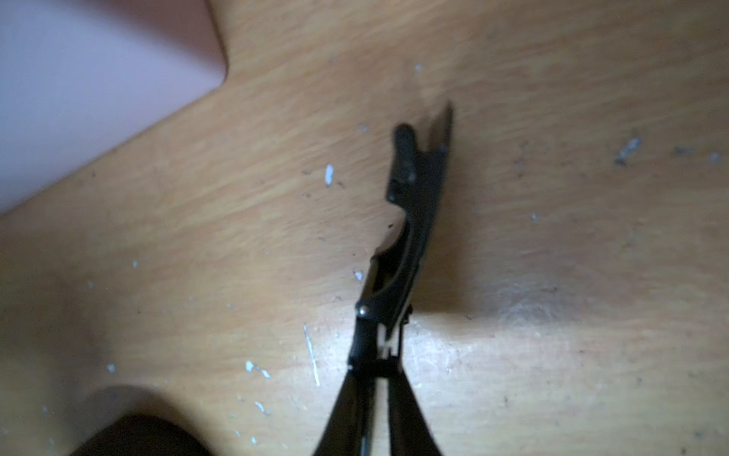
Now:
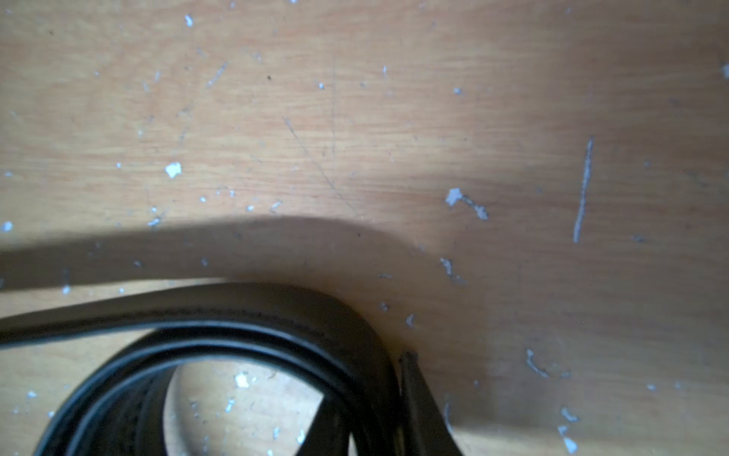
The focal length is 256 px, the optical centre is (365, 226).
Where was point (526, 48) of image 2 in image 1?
[248, 277]
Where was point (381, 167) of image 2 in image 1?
[204, 355]
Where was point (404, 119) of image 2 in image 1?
[205, 326]
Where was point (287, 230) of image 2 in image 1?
[172, 396]
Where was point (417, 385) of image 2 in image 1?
on the gripper
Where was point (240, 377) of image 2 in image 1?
out of view
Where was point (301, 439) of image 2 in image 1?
moved
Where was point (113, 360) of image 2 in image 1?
out of view
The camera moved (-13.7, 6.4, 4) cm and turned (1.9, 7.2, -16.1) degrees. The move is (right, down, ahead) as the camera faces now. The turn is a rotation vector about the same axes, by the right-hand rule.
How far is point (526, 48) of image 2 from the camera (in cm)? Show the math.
In image 1: (248, 277)
Lens distortion: small, but non-square pixels can throw off triangulation
Depth by eye ≈ 8.5 cm
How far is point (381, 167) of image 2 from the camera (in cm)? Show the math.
In image 1: (204, 355)
Lens distortion: small, but non-square pixels can throw off triangulation
Depth by eye ≈ 9.5 cm
